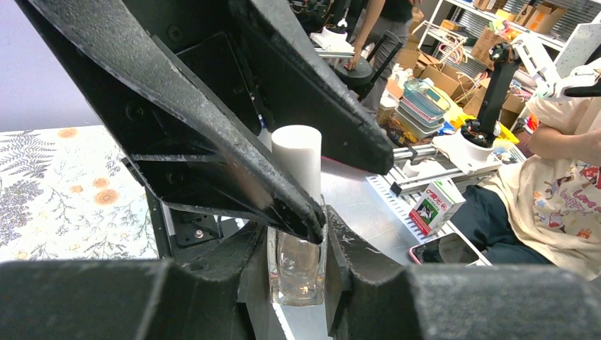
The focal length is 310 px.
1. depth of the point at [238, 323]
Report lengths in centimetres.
6.7 cm
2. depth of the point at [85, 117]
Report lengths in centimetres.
68.9 cm
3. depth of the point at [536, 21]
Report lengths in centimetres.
293.1 cm
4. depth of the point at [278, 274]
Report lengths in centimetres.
10.7 cm
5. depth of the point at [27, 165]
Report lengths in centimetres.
56.1 cm
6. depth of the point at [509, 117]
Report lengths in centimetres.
286.6 cm
